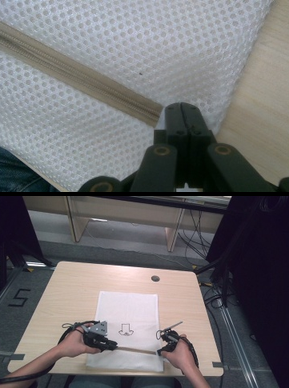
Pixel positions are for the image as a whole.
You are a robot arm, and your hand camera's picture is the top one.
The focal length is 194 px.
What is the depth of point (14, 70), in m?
0.14
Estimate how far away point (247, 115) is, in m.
0.11
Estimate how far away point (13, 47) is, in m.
0.14
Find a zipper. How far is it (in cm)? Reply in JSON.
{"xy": [62, 74], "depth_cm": 13.5}
